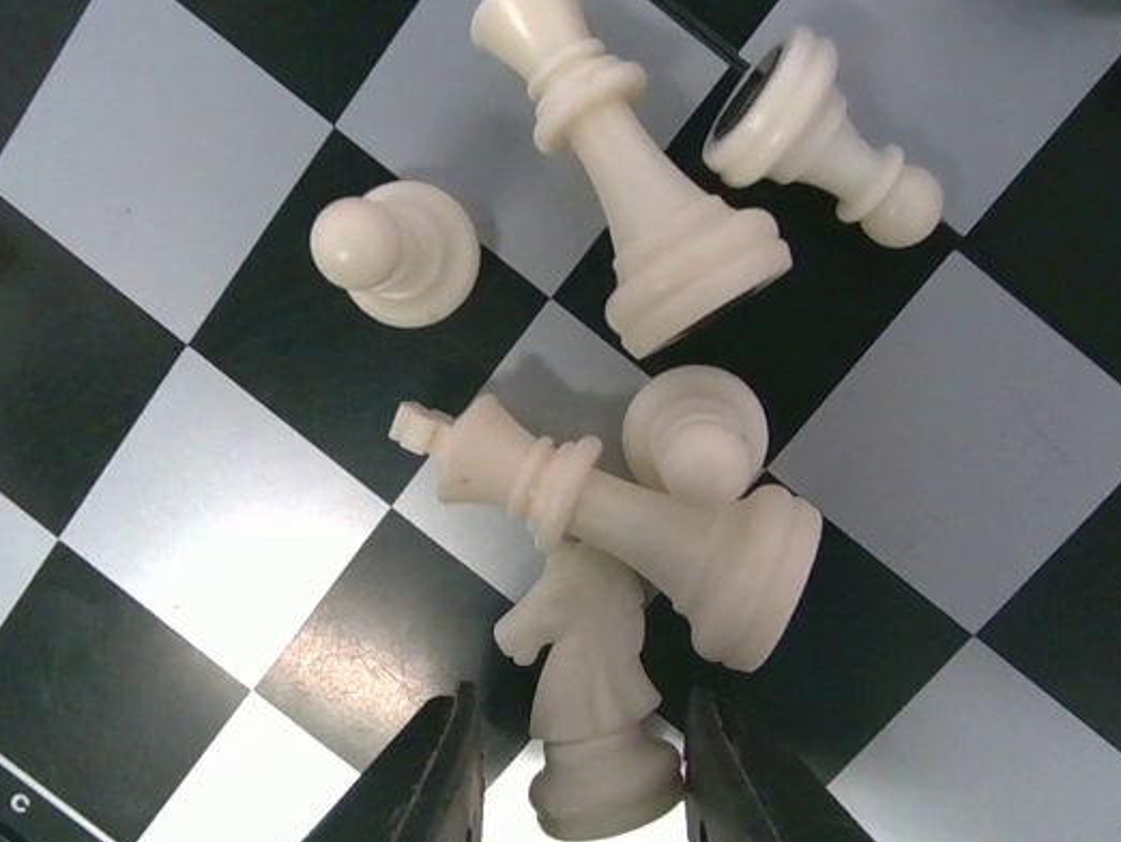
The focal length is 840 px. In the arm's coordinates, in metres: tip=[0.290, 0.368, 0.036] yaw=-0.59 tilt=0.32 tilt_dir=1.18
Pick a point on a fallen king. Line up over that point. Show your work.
Fallen king: pixel (632, 507)
Going straight down, the gripper lands at: (582, 737)
Offset right in the picture ≈ 0.005 m
Offset up in the picture ≈ 0.028 m
Picture right, in the arm's axes = (cos(yaw), sin(yaw)) = (cos(-0.59), sin(-0.59)) = (0.831, -0.556)
Picture up, in the arm's axes = (-sin(yaw), cos(yaw)) = (0.556, 0.831)
Move = offset right × picture right + offset up × picture up = 0.005 × (0.831, -0.556) + 0.028 × (0.556, 0.831) = (0.020, 0.020) m
Target = tip + move = (0.290, 0.368) + (0.020, 0.020) = (0.310, 0.388) m
Length of the move = √(0.020² + 0.020²) = 0.028 m
Lined up before the move (within 0.02 m)? 0.028 ≥ 0.02, so no
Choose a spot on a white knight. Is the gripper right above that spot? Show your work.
White knight: pixel (600, 755)
Going straight down, the gripper lands at: (582, 737)
Offset right in the picture ≈ 0.001 m
Offset up in the picture ≈ 0.000 m
Picture right, in the arm's axes = (cos(yaw), sin(yaw)) = (cos(-0.59), sin(-0.59)) = (0.831, -0.556)
Picture up, in the arm's axes = (-sin(yaw), cos(yaw)) = (0.556, 0.831)
Move = offset right × picture right + offset up × picture up = 0.001 × (0.831, -0.556) + 0.000 × (0.556, 0.831) = (0.001, -0.001) m
Target = tip + move = (0.290, 0.368) + (0.001, -0.001) = (0.291, 0.367) m
Length of the move = √(0.001² + (-0.001)²) = 0.001 m
Lined up (within 0.02 m)? 0.001 < 0.02, so yes
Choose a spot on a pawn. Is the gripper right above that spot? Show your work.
Pawn: pixel (696, 432)
Going straight down, the gripper lands at: (582, 737)
Offset right in the picture ≈ 0.011 m
Offset up in the picture ≈ 0.036 m
Picture right, in the arm's axes = (cos(yaw), sin(yaw)) = (cos(-0.59), sin(-0.59)) = (0.831, -0.556)
Picture up, in the arm's axes = (-sin(yaw), cos(yaw)) = (0.556, 0.831)
Move = offset right × picture right + offset up × picture up = 0.011 × (0.831, -0.556) + 0.036 × (0.556, 0.831) = (0.029, 0.024) m
Target = tip + move = (0.290, 0.368) + (0.029, 0.024) = (0.319, 0.392) m
Length of the move = √(0.029² + 0.024²) = 0.038 m
Lined up (within 0.02 m)? 0.038 ≥ 0.02, so no
